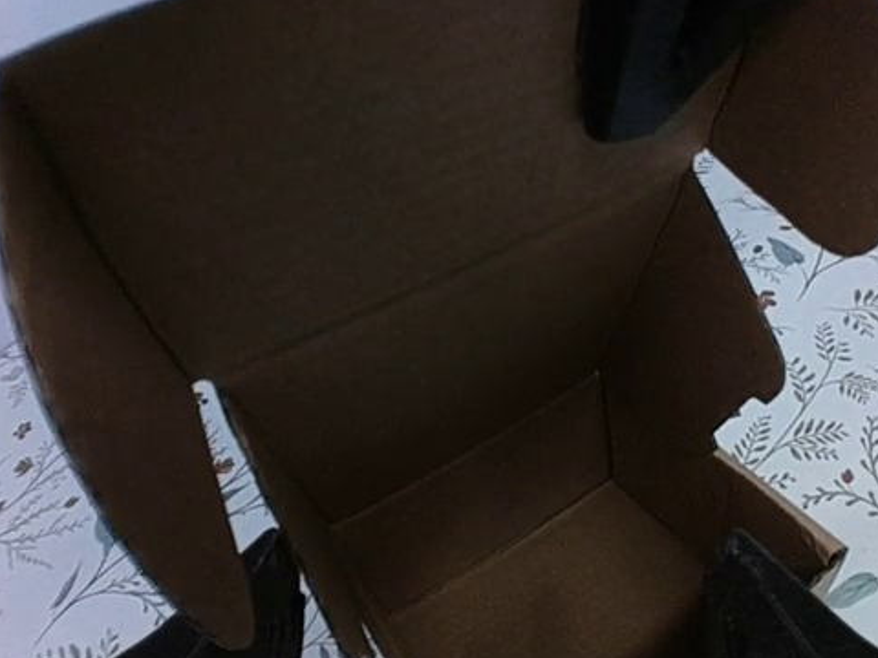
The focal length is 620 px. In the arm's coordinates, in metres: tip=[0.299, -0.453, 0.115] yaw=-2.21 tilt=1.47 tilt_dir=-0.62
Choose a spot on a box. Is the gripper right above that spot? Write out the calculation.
Box: at (311, 185)
Spot straight below the gripper: (505, 570)
Offset right in the image ≈ -0.012 m
Offset up in the image ≈ 0.009 m
Image right, in the arm's axes = (cos(yaw), sin(yaw)) = (cos(-2.21), sin(-2.21)) = (-0.597, -0.803)
Image up, in the arm's axes = (-sin(yaw), cos(yaw)) = (0.803, -0.597)
Move = offset right × image right + offset up × image up = -0.012 × (-0.597, -0.803) + 0.009 × (0.803, -0.597) = (0.014, 0.004) m
Goal = tip + move = (0.299, -0.453) + (0.014, 0.004) = (0.313, -0.449) m
Distance to move = √(0.014² + 0.004²) = 0.015 m
Lined up (within 0.02 m)? 0.015 < 0.02, so yes
